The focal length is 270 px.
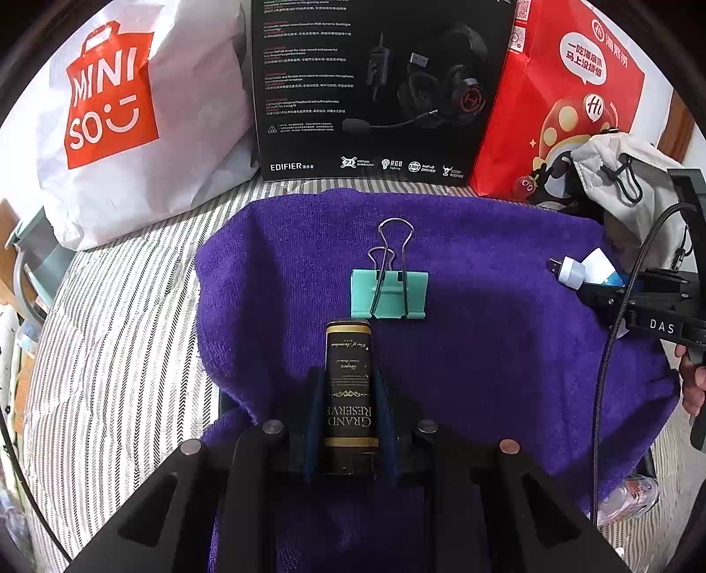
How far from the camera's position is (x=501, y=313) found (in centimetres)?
15.7

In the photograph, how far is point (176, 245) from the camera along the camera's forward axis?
0.607ft

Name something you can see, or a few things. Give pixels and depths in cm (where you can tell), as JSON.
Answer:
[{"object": "red mushroom-print bag", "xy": [564, 100]}, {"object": "mint-green binder clip", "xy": [389, 292], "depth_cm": 14.2}, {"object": "purple towel", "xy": [486, 273], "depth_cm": 17.5}, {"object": "slim dark bottle", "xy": [348, 396], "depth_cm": 11.4}]

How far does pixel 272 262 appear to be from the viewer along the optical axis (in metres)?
0.152

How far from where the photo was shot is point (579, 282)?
161 mm

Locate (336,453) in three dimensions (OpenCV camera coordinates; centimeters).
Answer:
(-0.5, 6.1, 10.0)

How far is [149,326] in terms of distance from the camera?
0.143m

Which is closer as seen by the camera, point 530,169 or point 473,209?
point 473,209

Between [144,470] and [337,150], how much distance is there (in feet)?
0.902

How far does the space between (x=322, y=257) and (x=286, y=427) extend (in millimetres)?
110

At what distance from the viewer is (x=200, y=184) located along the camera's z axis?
18.2 centimetres

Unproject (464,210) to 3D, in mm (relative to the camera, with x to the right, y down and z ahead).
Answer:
(82, -67, 171)

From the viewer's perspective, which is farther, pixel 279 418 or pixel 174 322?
pixel 174 322

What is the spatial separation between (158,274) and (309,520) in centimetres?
18.9

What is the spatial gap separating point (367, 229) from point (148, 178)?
166 mm

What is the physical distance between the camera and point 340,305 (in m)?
0.151

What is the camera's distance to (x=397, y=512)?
0.094m

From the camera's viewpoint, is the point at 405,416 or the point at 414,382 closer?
the point at 405,416
